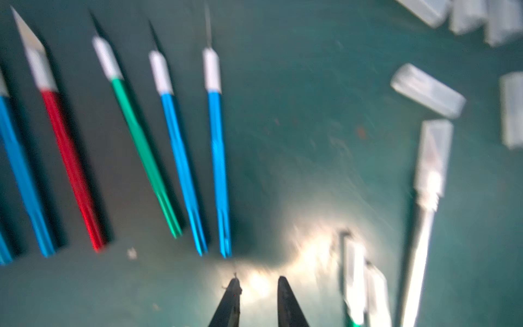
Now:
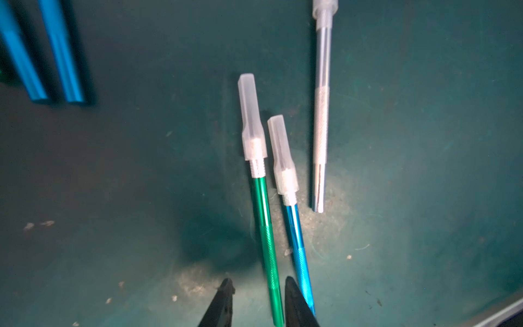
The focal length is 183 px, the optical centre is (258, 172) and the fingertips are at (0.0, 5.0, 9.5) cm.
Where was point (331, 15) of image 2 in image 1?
[437, 197]
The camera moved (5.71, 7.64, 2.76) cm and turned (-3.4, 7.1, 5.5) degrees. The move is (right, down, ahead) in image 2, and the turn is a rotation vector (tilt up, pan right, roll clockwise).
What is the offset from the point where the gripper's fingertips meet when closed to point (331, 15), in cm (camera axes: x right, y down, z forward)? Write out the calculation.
Same point in image 1: (437, 197)
Lens distortion: small
Corrected for the turn = (437, 197) rotated by (3.4, -7.1, -5.5) degrees = (398, 170)
Shift in y = 170 - 15 = 155 px
Pixels from centre = 170 - 172 = -2 px
Depth = (focal length * move down - pixels from centre * move ahead) / shift = (183 * 7.64 - (-2) * 2.76) / 155 = (1398.12 - (-5.52)) / 155 = 1403.64 / 155 = 9.1 cm
Right of the camera ~ 3.6 cm
Down from the camera ~ -7.3 cm
From the fingertips = (right, down, depth) - fingertips = (3.6, -7.3, 9.1) - (0.0, 5.0, 9.5) = (3.6, -12.3, -0.4) cm
Would the fingertips close on that exact spot? no
